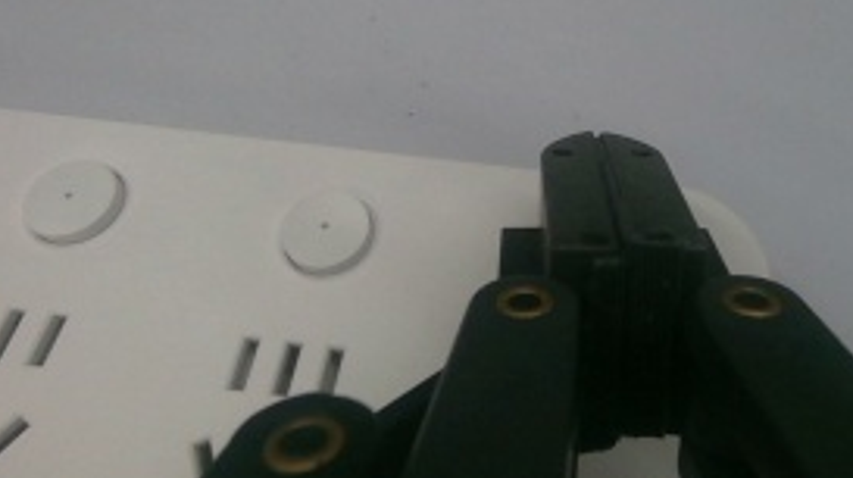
(1) please estimate depth for the round button seen at <76, 192>
(in inches) Roughly is fine. Say it as you would aloud.
Solution: four inches
(2) How far does the camera sit from the power strip, in inches? Roughly is fine. Say it as you would aloud.
Solution: four inches
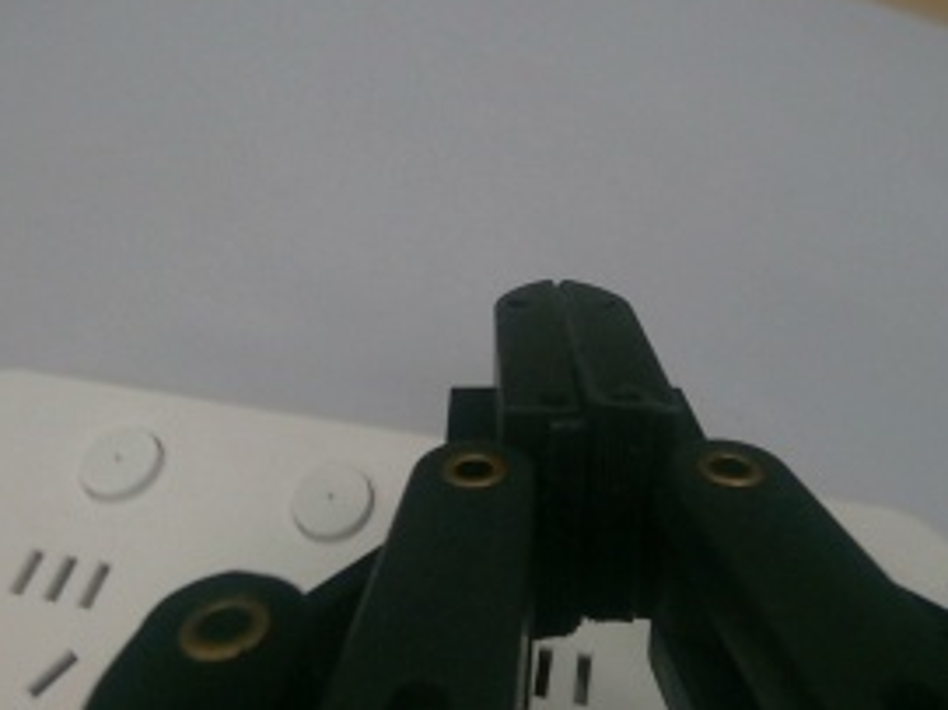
(3) please estimate depth for the round button seen at <124, 463>
(in inches) Roughly is fine. Say it as you would aloud.
Solution: six inches
(4) How far does the camera sit from the power strip, in inches? Roughly is fine. Say it as you would aloud.
Solution: five inches
